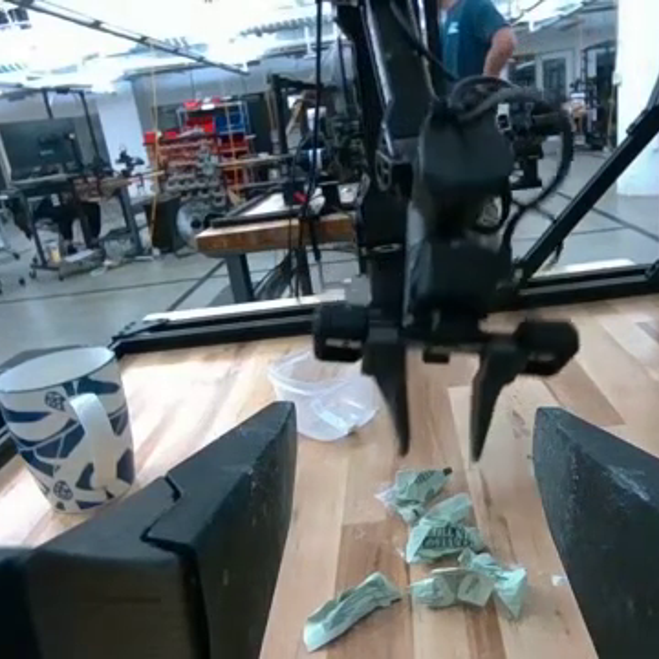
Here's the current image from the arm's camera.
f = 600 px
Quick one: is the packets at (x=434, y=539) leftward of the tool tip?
no
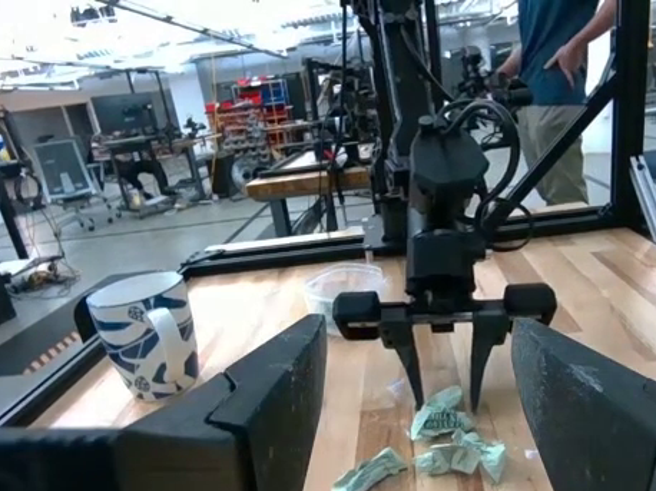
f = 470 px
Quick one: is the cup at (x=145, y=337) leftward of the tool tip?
yes
